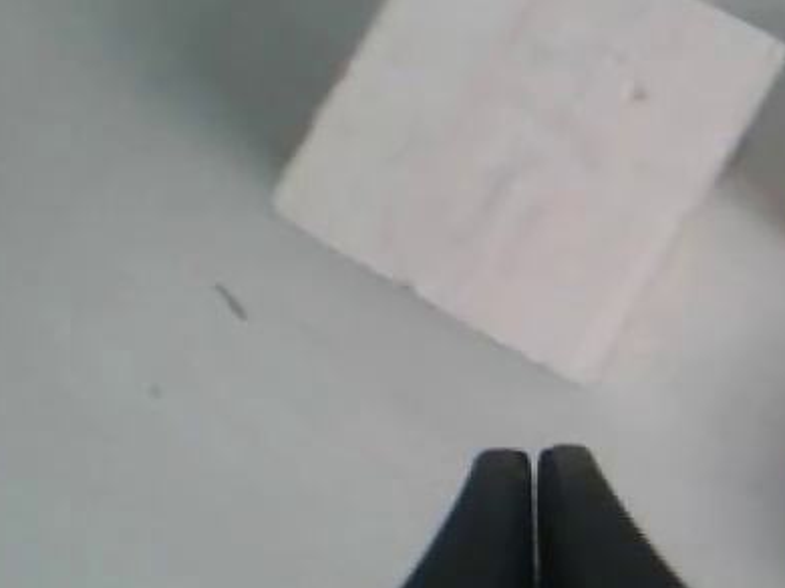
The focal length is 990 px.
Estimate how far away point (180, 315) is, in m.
0.289
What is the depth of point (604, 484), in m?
0.106
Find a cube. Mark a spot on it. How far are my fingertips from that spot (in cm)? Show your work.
Where the fingertips would meet: at (531, 526), depth ≈ 12.0 cm
Cube: at (536, 109), depth ≈ 20.2 cm
Forward = object depth - fingertip depth = 20.2 - 12.0 = 8.2 cm
Right of the fingertips ≈ 0.2 cm
Down from the fingertips ≈ -6.2 cm
Total distance = √(forward² + right² + down²) = √(8.2² + 0.2² + (-6.2)²) = 10.3 cm
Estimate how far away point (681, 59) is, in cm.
20.2
